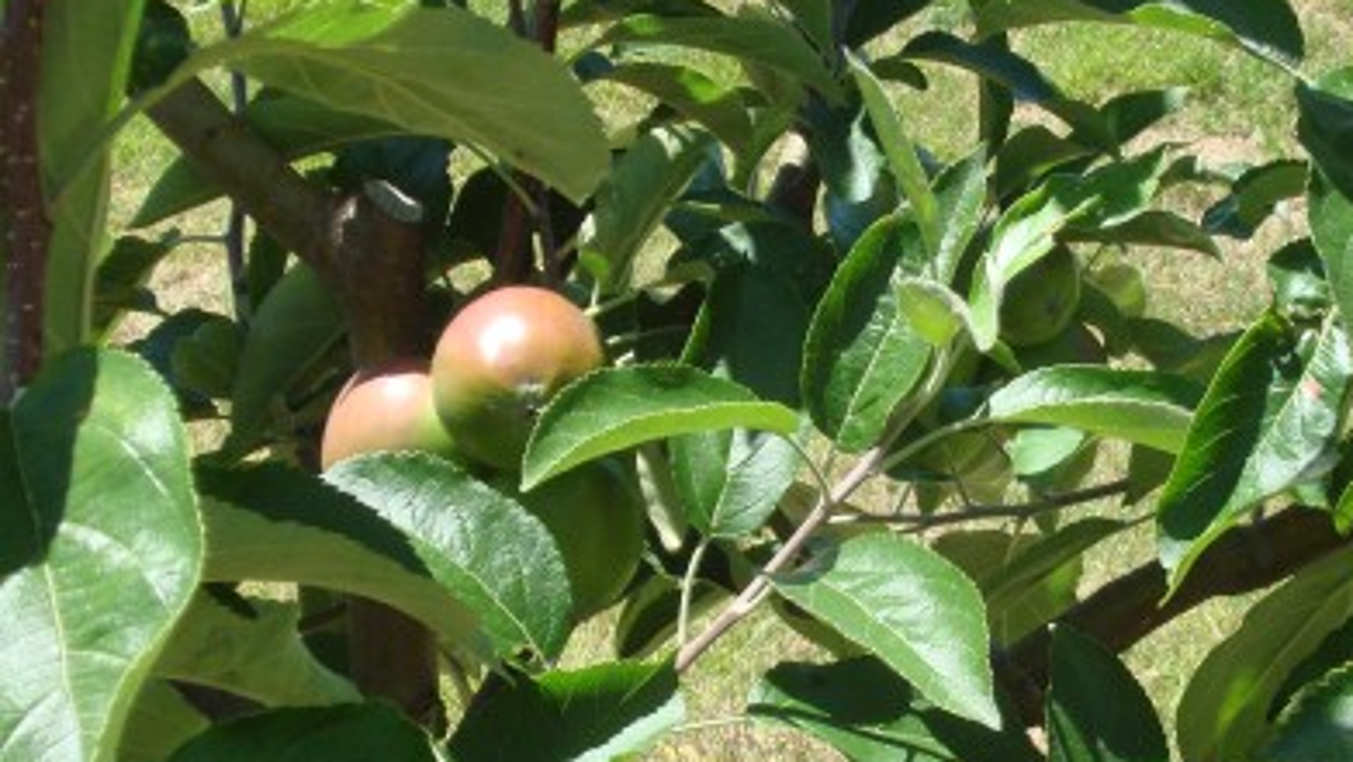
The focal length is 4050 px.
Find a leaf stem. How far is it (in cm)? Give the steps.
Position in the image: (776, 562)
Edges: (676, 670), (884, 448)
Size in the image = √((884 - 676)² + (670 - 448)²) = 304 px
Actual size ≈ 8.0 cm
Distance = focal length · actual size / size in the image = 4050 · 8.0 / 304 = 106.6 cm
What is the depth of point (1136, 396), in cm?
104.0
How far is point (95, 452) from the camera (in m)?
0.799
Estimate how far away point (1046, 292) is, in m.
1.188
